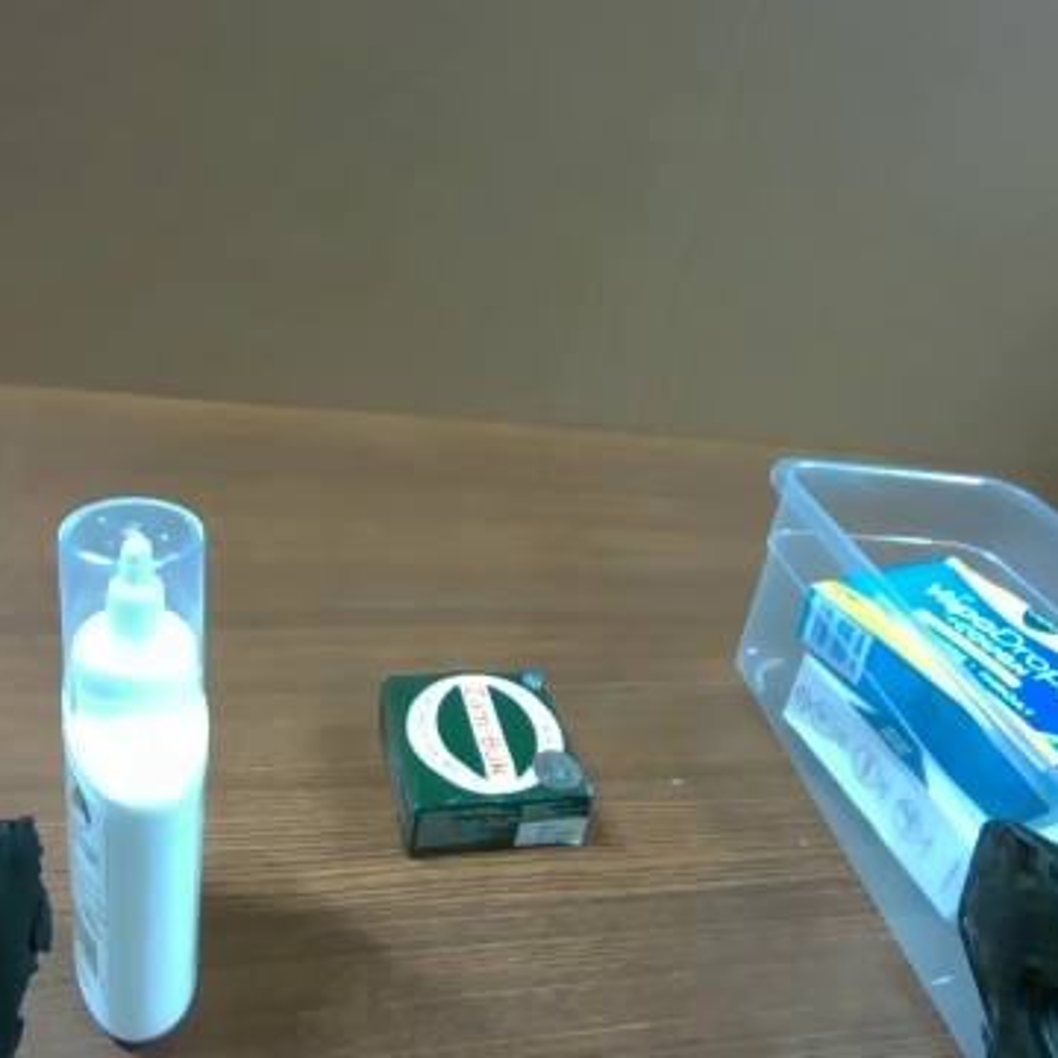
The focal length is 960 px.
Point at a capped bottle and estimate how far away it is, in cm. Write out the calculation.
Location: (133, 780)
Edges: (66, 773), (207, 771)
Span in pixels = √((207 - 66)² + (773 - 771)²) = 141 px
Physical span ≈ 2.9 cm
Depth = focal length × physical span / span in pixels = 960 × 2.9 / 141 = 19.7 cm
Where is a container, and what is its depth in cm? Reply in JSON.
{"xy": [859, 771], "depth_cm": 34.2}
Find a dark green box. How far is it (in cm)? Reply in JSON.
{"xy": [486, 762], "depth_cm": 32.3}
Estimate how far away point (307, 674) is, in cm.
38.3
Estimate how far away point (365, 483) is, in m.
0.531
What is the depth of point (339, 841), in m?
0.312
